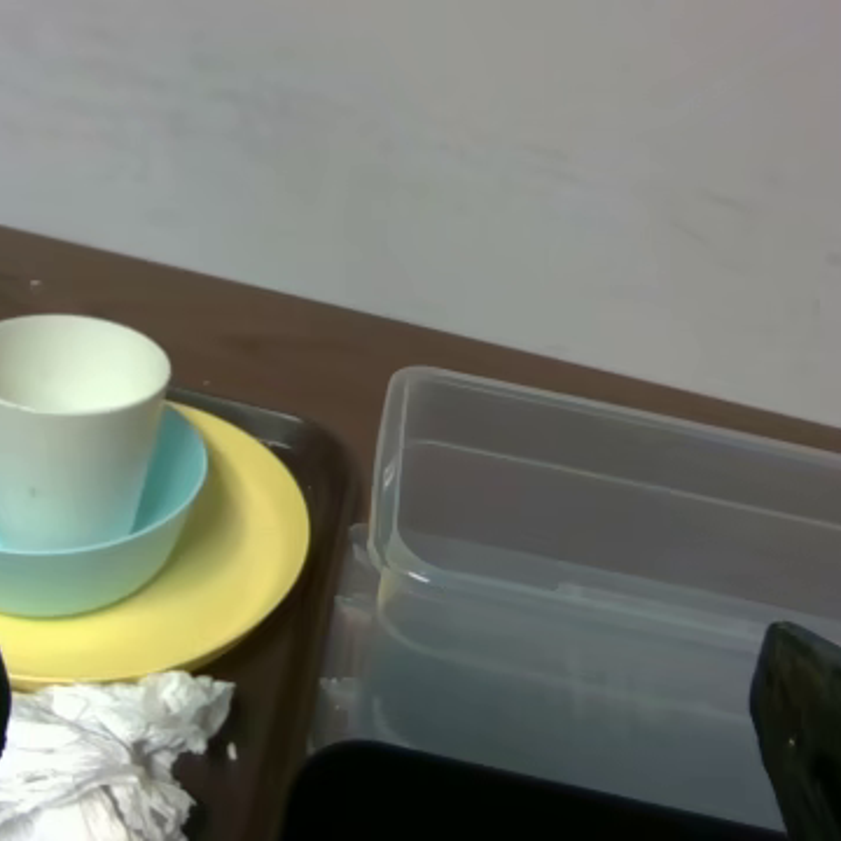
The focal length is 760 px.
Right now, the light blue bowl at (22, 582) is 22.1 cm from the gripper tips.
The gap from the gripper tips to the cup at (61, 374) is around 24.9 cm.
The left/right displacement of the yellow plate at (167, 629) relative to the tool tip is 7.7 cm left.
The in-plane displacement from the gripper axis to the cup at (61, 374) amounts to 12.3 cm left and 4.0 cm down.
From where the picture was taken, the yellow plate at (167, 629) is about 29.0 cm away.
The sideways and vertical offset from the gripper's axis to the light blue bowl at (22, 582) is 12.6 cm left and 9.8 cm down.
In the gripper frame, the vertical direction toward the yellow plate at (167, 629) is down.
